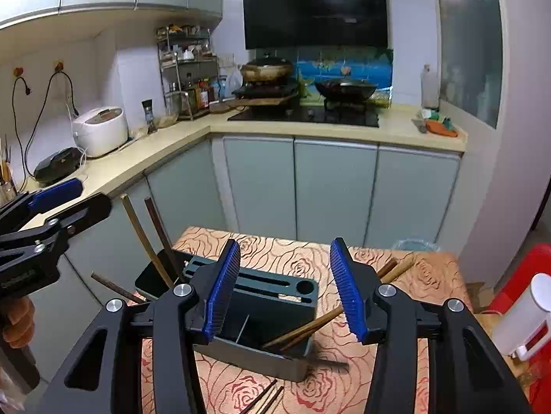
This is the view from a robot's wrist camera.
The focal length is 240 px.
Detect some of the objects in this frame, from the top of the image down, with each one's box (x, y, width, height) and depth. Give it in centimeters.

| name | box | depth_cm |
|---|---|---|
| cooking pot with lid | [240, 54, 54, 28] | 109.7 |
| black kitchen appliance | [233, 77, 66, 22] | 113.9 |
| black wok | [314, 78, 63, 25] | 99.7 |
| black gas stove | [228, 103, 151, 24] | 111.6 |
| white rice cooker | [72, 106, 56, 51] | 79.4 |
| wooden chopstick | [144, 197, 40, 85] | 20.6 |
| wooden chopstick | [262, 257, 136, 92] | 21.2 |

